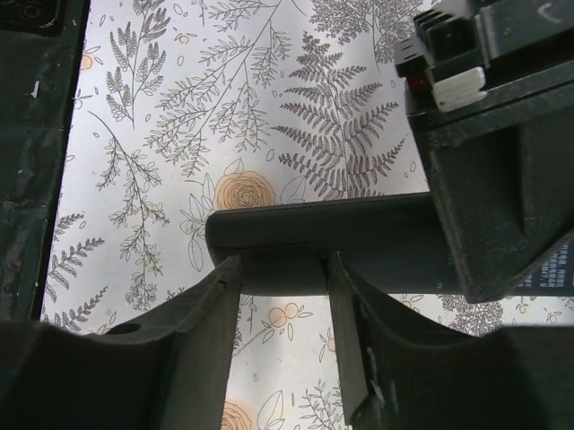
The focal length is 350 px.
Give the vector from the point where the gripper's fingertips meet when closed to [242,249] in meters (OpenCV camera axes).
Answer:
(-0.018, -0.006, 0.004)

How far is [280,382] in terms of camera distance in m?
0.22

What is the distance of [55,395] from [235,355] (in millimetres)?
198

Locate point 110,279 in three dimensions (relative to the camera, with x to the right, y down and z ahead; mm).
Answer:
(-107, 37, 212)

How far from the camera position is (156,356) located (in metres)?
0.05

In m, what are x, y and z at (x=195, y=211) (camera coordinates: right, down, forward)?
(-0.059, -0.005, 0.228)

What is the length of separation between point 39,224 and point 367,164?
8.56 inches

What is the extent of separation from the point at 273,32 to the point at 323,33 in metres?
0.04

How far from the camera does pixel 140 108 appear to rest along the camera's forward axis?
0.23m

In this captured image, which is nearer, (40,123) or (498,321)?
(40,123)

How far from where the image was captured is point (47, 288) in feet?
0.67

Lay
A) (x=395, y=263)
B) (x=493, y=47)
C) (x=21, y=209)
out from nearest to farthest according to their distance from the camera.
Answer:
(x=493, y=47), (x=395, y=263), (x=21, y=209)

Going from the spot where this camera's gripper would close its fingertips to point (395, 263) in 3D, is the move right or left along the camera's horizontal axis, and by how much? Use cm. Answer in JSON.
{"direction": "right", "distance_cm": 4.3}

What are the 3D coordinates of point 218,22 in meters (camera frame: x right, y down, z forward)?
(-0.049, -0.141, 0.251)

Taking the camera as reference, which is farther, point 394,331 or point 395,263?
point 395,263

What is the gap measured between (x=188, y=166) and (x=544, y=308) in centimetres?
28.7

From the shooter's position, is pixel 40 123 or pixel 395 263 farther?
pixel 40 123

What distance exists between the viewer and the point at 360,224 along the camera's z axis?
5.39 inches

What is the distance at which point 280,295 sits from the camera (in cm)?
15.9

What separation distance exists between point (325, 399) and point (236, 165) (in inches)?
6.46

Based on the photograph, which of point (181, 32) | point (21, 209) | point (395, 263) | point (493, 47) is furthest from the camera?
point (181, 32)

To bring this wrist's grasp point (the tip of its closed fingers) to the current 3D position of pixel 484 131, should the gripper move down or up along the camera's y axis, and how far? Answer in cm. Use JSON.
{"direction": "up", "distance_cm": 4.0}

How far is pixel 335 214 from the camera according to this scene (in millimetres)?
142

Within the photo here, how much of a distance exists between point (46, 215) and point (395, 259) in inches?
8.03

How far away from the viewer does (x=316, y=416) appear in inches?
8.81

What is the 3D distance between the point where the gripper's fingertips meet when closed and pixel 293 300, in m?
0.09

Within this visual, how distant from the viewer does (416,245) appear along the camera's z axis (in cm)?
13.2
